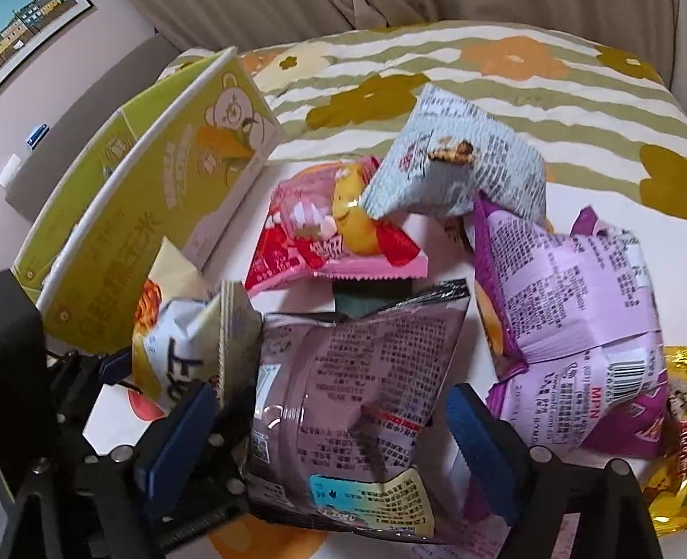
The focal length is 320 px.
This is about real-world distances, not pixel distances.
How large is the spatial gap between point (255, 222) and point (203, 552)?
0.892ft

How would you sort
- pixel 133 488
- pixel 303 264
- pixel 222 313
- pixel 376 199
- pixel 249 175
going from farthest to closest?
pixel 249 175
pixel 303 264
pixel 376 199
pixel 222 313
pixel 133 488

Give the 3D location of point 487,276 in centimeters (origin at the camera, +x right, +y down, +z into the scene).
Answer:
(6.0, -0.2, 12.3)

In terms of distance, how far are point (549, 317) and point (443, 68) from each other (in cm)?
78.1

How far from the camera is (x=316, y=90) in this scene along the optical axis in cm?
77.2

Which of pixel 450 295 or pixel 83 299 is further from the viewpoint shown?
pixel 83 299

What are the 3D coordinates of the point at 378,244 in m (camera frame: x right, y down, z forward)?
(0.017, -0.018, 0.159)

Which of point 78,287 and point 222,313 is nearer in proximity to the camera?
point 222,313

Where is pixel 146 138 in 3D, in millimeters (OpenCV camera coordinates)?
(-137, -103, 179)

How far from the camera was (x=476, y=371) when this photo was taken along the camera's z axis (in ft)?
0.525

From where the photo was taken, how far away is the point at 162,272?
6.04 inches

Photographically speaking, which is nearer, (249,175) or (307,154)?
(249,175)

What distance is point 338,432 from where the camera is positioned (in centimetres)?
10.2

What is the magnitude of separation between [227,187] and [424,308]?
21.5 cm

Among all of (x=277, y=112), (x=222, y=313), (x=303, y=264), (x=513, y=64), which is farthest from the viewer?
(x=277, y=112)

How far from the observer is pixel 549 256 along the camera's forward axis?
0.311ft

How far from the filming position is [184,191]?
224 millimetres

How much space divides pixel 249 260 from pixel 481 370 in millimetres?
190

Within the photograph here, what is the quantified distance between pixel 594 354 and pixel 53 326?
0.273 meters

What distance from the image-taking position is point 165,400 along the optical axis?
0.446 feet

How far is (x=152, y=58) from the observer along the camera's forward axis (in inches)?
41.36

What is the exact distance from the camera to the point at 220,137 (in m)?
0.243

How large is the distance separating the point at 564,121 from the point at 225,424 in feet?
2.240
